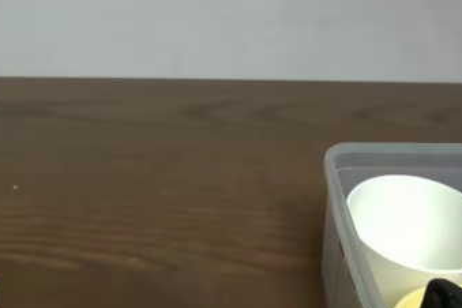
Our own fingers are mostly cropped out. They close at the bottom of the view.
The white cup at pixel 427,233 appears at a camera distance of 24.1 centimetres.
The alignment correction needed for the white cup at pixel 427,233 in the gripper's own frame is 12.4 centimetres right and 7.7 centimetres down.
